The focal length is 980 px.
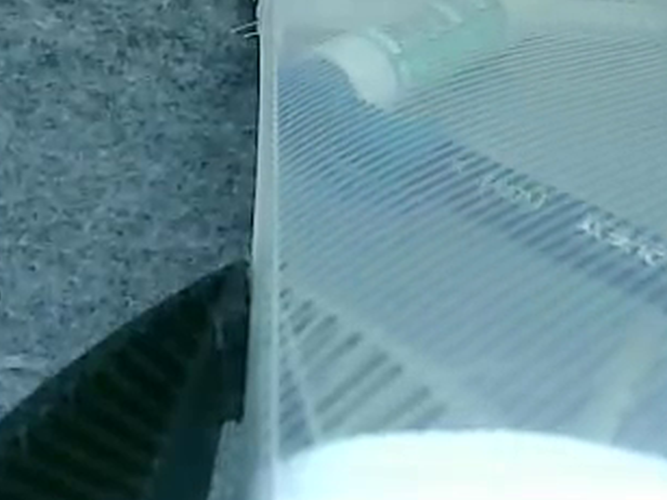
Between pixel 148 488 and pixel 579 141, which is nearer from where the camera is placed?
pixel 148 488

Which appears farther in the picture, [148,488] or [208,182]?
[208,182]

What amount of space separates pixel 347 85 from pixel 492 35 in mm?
39

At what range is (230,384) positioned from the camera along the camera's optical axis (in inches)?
4.86

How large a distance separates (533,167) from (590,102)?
0.024m

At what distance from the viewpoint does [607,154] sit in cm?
24.2

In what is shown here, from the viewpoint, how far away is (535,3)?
243mm

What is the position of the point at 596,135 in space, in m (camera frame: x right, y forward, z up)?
(0.064, 0.243, 0.028)

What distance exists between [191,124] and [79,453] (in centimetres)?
15.8

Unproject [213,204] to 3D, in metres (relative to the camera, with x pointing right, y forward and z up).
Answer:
(-0.031, 0.255, 0.012)

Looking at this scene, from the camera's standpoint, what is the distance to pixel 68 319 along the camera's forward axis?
26.0 cm

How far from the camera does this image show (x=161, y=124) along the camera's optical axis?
0.820 feet

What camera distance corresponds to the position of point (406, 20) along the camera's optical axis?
23.9 centimetres

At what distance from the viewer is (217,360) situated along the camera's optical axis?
0.402 ft

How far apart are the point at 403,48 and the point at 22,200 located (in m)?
0.106

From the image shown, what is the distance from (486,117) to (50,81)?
0.364 feet

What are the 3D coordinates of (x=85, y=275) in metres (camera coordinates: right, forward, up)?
(-0.065, 0.257, -0.007)

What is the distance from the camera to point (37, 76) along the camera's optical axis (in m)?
0.246

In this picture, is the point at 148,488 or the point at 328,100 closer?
the point at 148,488

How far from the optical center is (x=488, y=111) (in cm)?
24.0

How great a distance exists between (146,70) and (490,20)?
0.289ft
